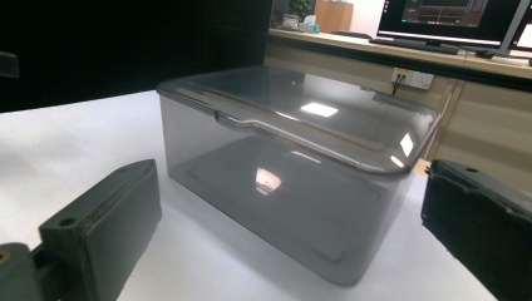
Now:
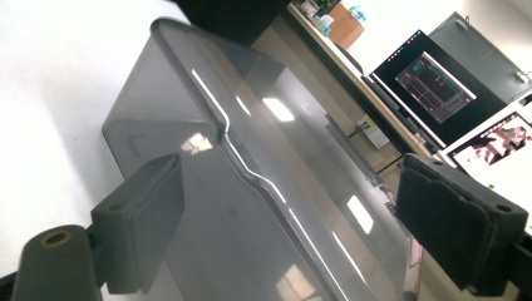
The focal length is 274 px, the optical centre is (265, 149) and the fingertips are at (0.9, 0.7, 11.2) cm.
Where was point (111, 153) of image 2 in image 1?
[182, 188]
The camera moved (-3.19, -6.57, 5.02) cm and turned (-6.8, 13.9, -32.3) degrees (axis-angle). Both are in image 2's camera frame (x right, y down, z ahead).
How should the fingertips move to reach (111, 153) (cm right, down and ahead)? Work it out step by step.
Match in image 1: (182, 188)
Lens distortion: small
With the camera's turn undone = (182, 188) rotated by (6.8, -13.9, 32.3) degrees = (106, 83)
Parallax in y = 83 - 153 = -70 px
Pixels from centre = 83 - 149 = -66 px
Depth = (focal length * move down - pixels from centre * move ahead) / parallax = (274 * (-6.57) - (-66) * 5.02) / (-70) = (-1800.18 - (-331.32)) / (-70) = -1468.86 / (-70) = 21.0 cm
Right of the camera ~ -12.0 cm
Down from the camera ~ 0.3 cm
Offset = (right, down, depth) - fingertips = (-12.0, 0.3, 21.0) - (0.9, 0.7, 11.2) = (-12.9, -0.4, 9.8) cm
Would closing now pinch that exact spot? no
